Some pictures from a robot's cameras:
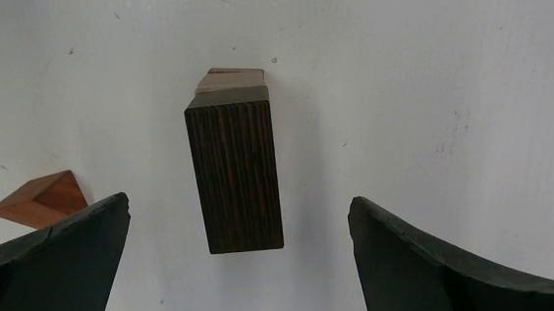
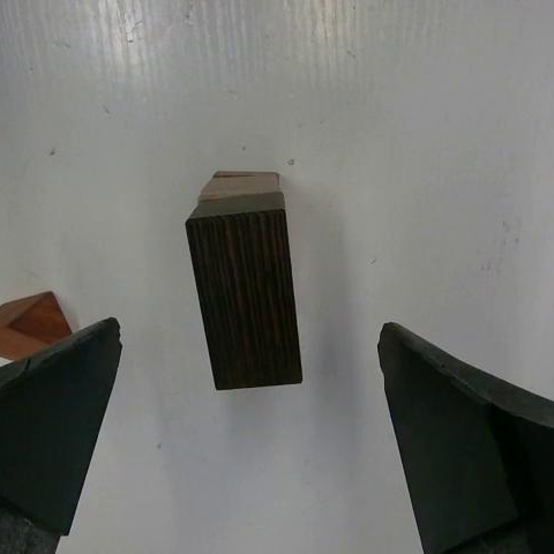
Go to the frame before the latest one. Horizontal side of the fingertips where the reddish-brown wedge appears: left
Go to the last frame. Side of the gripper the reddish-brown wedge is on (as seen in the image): left
